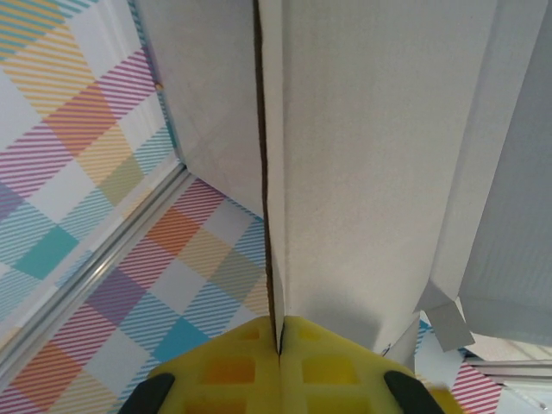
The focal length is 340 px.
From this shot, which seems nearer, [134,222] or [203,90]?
[203,90]

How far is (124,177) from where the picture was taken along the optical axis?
0.641 metres

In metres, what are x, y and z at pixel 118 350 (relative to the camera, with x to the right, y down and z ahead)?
(-0.294, 0.273, 0.644)

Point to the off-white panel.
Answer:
[371, 155]

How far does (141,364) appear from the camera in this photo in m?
0.637

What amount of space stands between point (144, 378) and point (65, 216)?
32.8 centimetres

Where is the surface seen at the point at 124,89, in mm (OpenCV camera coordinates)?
(-225, -182, 515)

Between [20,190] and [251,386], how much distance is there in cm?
52.4

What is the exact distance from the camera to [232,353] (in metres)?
0.072

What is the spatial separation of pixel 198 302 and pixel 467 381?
1.843 feet

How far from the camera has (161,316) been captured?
0.676 meters

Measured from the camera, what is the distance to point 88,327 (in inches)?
25.82

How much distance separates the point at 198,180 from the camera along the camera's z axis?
81.5 centimetres

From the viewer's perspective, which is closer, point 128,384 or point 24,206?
point 24,206

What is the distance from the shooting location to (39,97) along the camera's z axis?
1.334ft

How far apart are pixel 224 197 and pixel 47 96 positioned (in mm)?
436

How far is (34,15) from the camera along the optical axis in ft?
1.162

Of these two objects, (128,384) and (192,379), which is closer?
(192,379)
